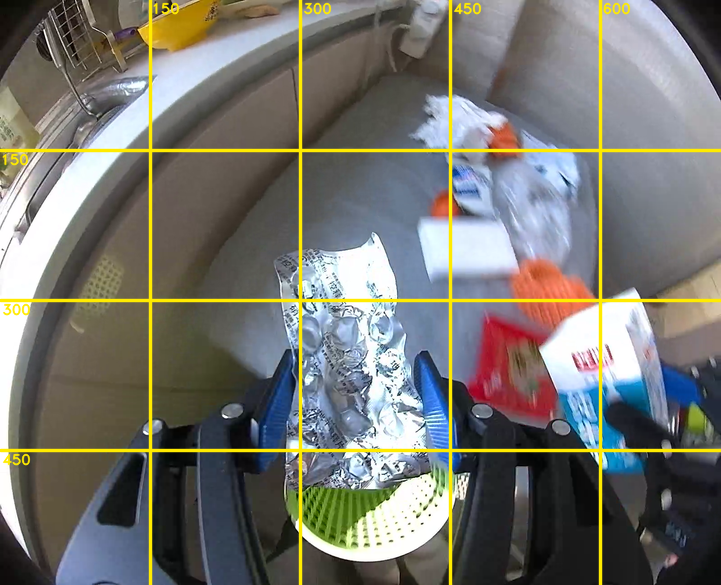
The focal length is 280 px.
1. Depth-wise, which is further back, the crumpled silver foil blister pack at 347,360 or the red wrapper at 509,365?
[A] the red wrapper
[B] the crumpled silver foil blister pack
A
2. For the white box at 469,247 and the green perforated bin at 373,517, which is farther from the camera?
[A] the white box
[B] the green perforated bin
B
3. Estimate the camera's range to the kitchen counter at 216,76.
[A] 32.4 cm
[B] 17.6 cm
B
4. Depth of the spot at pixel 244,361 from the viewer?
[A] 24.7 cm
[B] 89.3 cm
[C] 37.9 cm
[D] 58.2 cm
A
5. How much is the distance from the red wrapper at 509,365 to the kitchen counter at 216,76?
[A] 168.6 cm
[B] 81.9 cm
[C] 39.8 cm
C
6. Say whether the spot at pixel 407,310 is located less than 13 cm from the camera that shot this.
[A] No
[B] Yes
A
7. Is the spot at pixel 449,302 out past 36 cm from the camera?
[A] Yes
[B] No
B
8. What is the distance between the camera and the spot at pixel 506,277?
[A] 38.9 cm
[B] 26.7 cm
B
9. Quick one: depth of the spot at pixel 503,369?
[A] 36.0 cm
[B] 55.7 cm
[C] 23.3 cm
C
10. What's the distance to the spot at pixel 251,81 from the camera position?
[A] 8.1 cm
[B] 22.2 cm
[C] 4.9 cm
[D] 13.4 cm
B
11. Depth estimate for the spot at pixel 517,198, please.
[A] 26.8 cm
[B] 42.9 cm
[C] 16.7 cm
A
